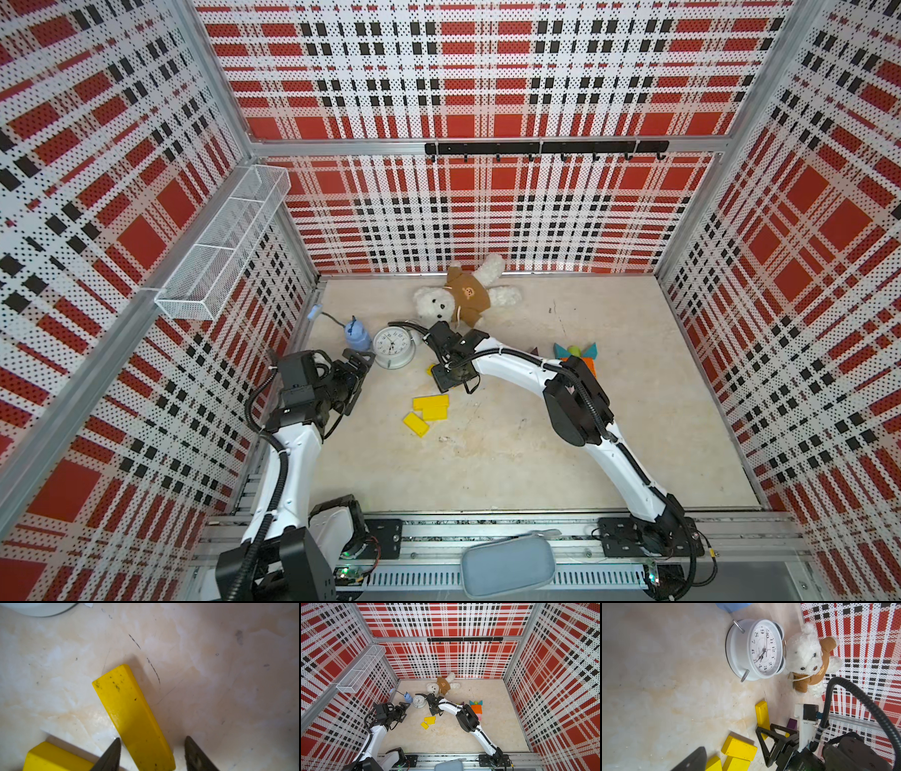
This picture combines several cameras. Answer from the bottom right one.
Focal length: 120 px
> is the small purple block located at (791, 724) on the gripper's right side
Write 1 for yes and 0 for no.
1
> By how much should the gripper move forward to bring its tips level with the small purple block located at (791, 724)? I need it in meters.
0.258 meters
